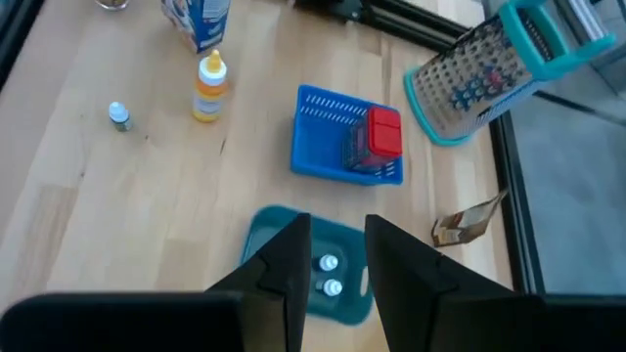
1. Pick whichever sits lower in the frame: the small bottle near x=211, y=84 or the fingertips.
the fingertips
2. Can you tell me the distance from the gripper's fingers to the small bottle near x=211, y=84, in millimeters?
276 mm
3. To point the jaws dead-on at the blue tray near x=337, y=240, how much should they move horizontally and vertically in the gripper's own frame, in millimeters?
22 mm to the right, 163 mm down
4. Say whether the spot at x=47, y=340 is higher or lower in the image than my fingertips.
lower
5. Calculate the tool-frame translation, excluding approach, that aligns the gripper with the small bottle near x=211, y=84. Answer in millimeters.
116 mm to the left, 27 mm up
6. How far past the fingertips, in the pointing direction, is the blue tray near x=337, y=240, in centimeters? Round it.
25 cm
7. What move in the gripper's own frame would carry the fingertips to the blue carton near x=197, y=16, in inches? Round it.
6 in to the left, 4 in up, 12 in forward
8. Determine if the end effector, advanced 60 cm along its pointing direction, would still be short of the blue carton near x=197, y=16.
no
